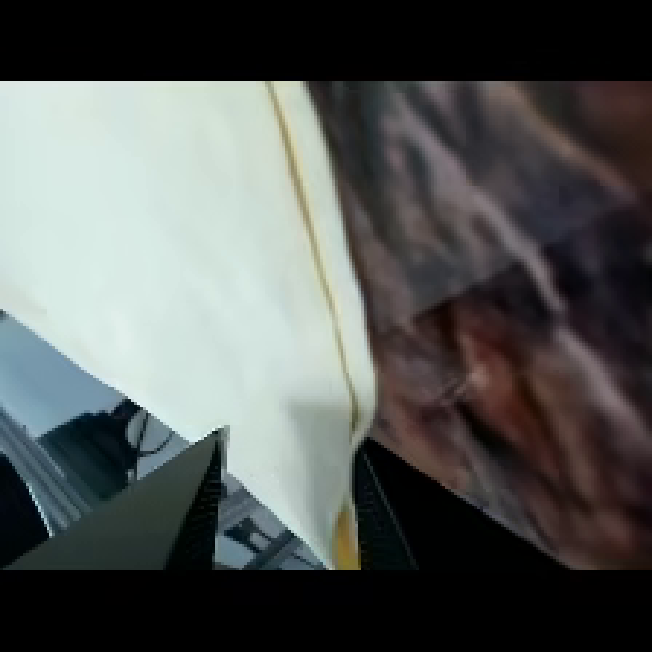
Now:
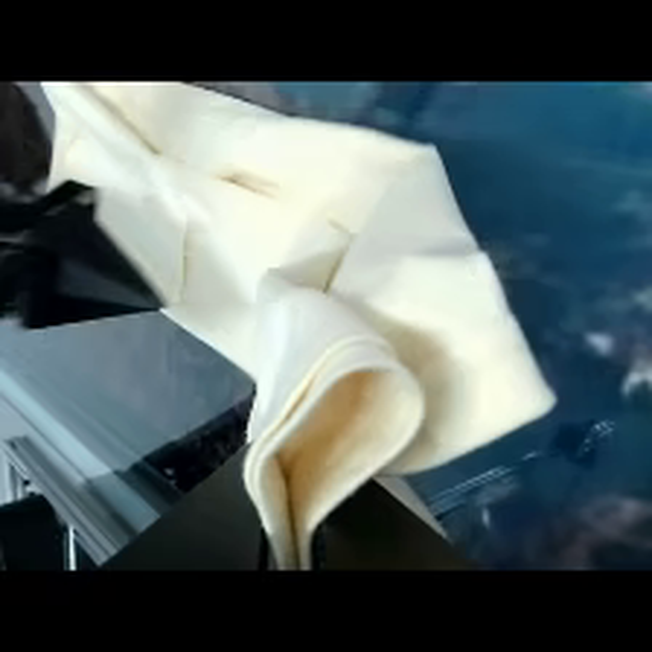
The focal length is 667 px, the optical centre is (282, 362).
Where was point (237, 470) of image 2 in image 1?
on the gripper
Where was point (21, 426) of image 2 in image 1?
out of view
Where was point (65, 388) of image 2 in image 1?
out of view
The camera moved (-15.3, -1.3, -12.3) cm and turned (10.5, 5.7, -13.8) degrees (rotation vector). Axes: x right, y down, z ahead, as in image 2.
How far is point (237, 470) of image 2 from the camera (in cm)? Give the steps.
Same point in image 1: it moves with the camera, so can't triangulate
Estimated depth ≈ 13.8 cm
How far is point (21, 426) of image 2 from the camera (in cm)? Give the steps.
Same point in image 1: out of view, so can't triangulate
Estimated depth ≈ 98.0 cm
